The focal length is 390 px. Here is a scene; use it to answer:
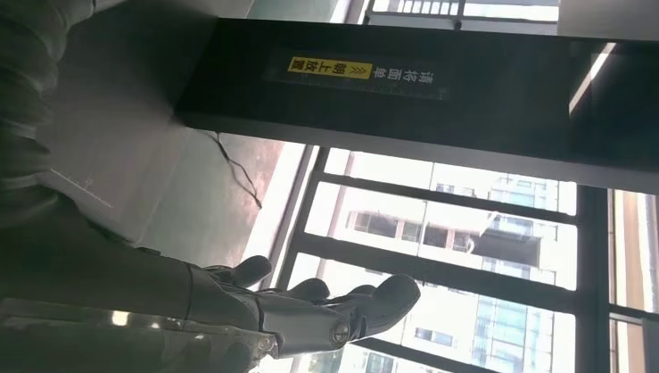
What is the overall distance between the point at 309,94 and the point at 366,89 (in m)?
0.061

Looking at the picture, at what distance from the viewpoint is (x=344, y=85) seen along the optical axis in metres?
0.416

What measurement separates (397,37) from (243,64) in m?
0.181

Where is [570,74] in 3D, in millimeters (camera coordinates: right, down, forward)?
(228, -106, 372)

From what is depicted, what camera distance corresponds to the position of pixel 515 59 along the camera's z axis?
1.283 ft

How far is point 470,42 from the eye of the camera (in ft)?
1.350

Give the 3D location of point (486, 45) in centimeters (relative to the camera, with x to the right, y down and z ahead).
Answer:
(16.3, -14.6, 40.5)

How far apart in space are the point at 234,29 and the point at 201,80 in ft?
0.274

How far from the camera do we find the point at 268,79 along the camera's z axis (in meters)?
0.438

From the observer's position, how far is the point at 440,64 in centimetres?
40.5

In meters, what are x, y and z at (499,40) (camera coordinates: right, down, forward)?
(0.176, -0.151, 0.405)

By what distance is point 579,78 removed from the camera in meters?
0.368

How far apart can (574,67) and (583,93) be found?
3.1 cm

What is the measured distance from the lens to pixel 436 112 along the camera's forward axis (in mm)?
382

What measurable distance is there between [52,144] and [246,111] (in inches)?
7.46

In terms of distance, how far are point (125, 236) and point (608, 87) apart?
492 millimetres

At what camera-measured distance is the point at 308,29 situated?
1.505ft

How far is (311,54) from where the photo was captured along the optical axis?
442 mm
